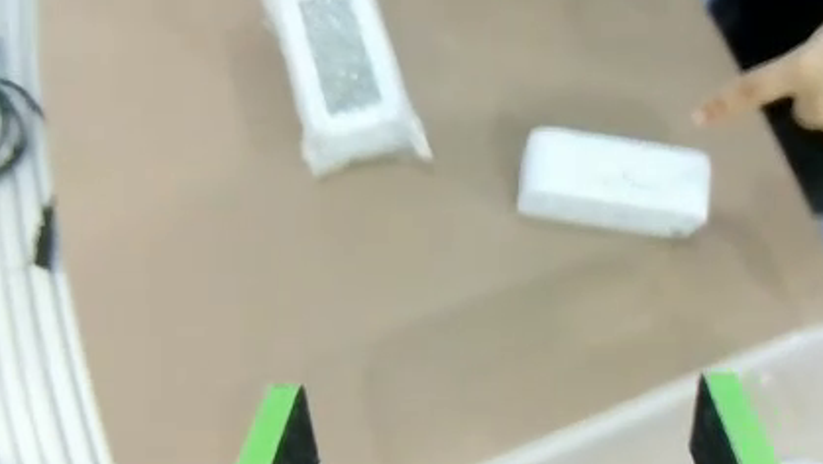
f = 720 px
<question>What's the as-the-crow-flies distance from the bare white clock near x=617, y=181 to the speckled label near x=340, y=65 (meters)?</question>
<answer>Straight line: 0.217 meters.</answer>
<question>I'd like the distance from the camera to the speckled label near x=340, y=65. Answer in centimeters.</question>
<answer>About 51.5 centimeters.</answer>
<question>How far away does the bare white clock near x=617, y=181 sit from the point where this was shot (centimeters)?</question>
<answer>It's about 48.7 centimeters away.</answer>
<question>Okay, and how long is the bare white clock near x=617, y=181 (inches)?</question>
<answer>That's around 5.3 inches.</answer>
